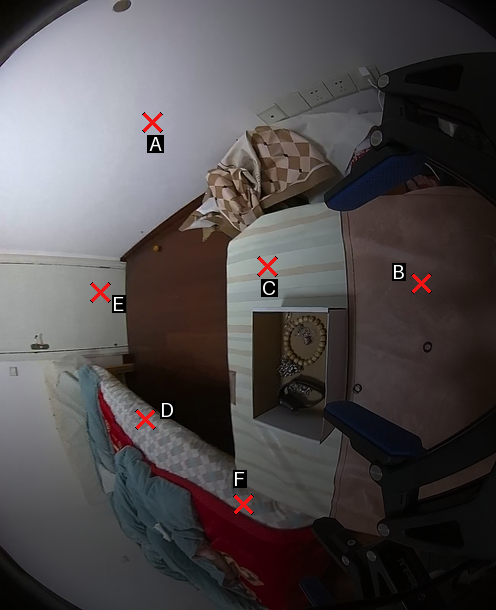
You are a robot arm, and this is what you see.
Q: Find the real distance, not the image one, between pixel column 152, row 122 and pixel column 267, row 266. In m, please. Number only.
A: 0.692
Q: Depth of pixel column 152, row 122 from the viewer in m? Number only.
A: 0.556
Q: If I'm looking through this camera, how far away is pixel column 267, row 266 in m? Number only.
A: 0.402
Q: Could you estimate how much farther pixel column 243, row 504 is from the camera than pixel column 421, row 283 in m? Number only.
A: 0.160
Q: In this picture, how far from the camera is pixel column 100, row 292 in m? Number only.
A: 1.858
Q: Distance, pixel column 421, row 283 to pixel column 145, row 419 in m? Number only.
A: 1.003
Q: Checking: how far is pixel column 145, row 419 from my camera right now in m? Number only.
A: 0.802
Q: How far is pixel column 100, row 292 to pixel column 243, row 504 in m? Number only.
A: 2.149
